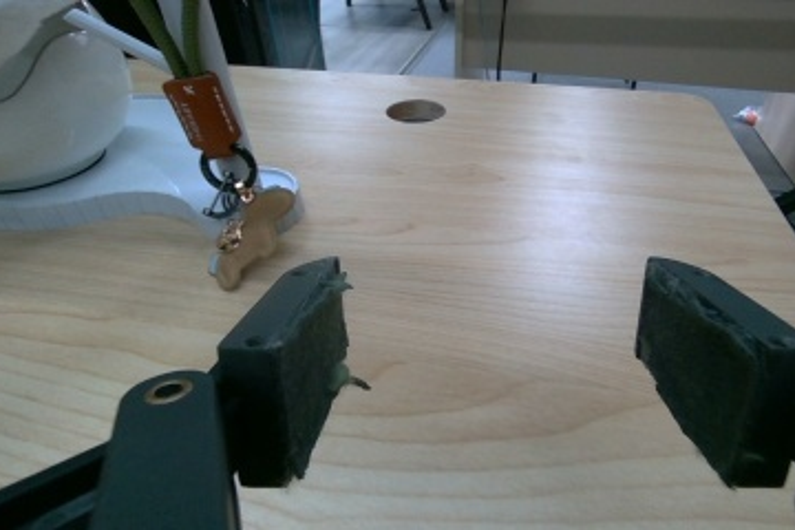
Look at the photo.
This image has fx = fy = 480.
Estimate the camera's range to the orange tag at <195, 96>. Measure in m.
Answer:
0.209 m
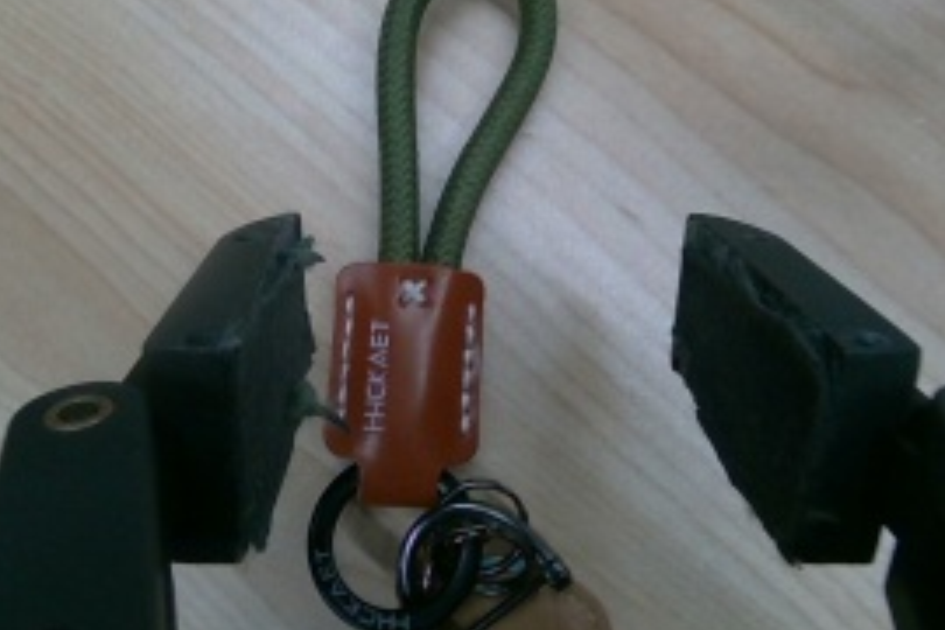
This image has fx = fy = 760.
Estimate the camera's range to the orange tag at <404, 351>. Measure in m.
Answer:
0.125 m
